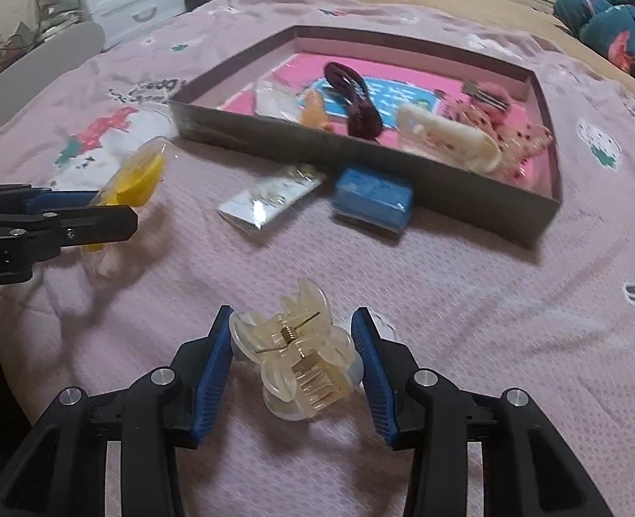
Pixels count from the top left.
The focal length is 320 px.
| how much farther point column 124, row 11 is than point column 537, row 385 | 80 centimeters. |
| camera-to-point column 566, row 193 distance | 19 centimeters. |
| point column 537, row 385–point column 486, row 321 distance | 4 centimeters. |
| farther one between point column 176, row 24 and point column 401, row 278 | Point column 176, row 24. |
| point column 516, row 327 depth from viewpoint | 14 centimeters. |
